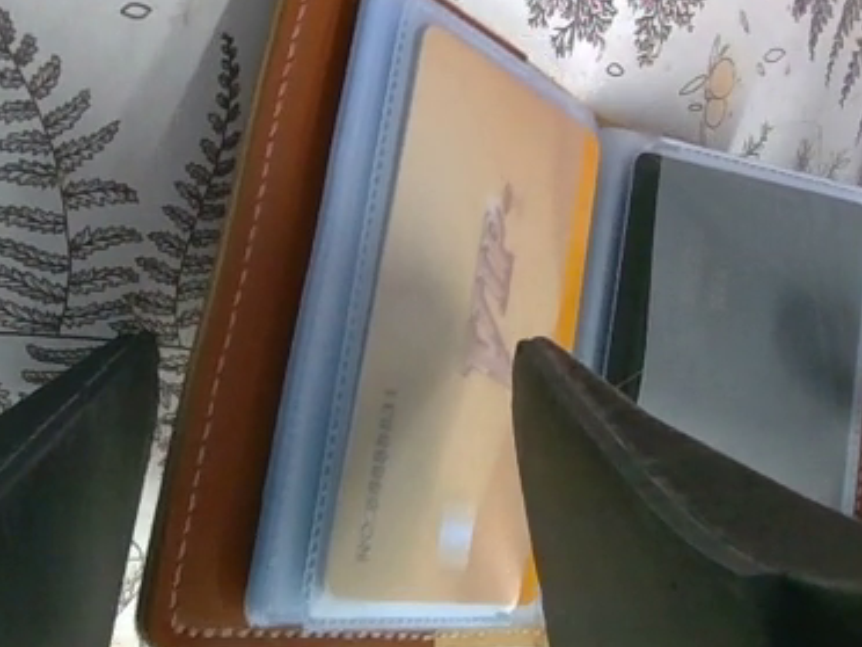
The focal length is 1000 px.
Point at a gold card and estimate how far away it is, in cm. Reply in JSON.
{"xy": [476, 291], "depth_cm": 15.8}
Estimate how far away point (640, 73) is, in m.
0.210
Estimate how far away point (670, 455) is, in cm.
9.7
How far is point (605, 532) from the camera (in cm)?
10.0
